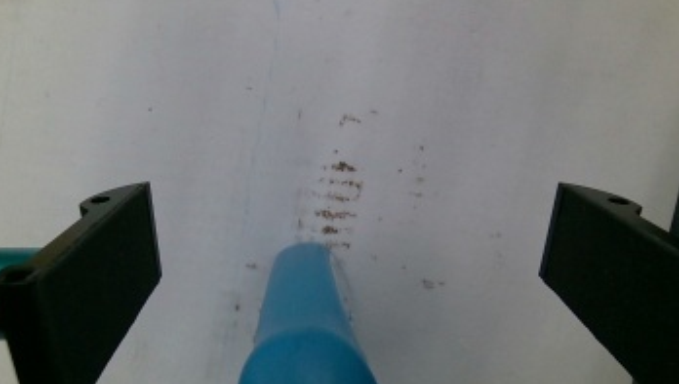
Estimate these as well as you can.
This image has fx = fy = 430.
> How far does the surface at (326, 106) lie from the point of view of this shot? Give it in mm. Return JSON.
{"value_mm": 292}
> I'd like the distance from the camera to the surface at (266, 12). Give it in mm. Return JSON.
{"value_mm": 285}
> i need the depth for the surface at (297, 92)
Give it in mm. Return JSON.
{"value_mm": 290}
